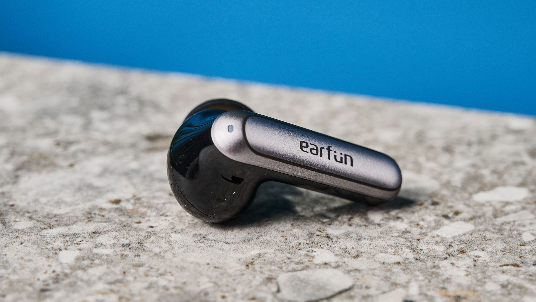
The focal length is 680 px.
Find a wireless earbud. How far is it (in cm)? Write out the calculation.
Pixel: (262, 157)
Edge pixels: (169, 155), (399, 170)
Apparent span = √((399 − 169)² + (170 − 155)²) = 230 px
True span ≈ 3.1 cm
Depth = focal length × true span / apparent span = 680 × 3.1 / 230 = 9.2 cm
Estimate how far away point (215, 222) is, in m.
0.095
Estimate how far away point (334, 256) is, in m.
0.090
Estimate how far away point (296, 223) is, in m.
0.098
